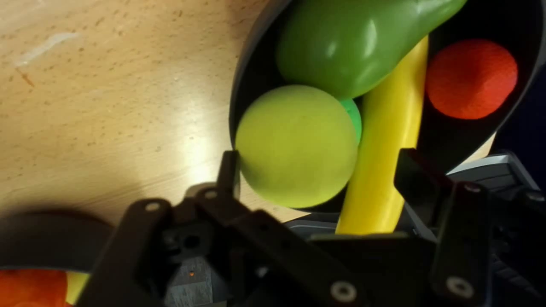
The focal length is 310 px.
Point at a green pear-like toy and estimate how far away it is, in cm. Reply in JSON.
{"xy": [341, 47], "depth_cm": 15.1}
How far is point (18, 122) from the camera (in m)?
0.200
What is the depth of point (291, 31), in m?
0.159
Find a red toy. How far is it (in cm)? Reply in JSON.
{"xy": [471, 79], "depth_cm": 16.3}
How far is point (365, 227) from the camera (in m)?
0.209
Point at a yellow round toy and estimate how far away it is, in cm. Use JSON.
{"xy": [298, 145], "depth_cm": 14.7}
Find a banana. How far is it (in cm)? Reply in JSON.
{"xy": [371, 205], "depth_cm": 20.6}
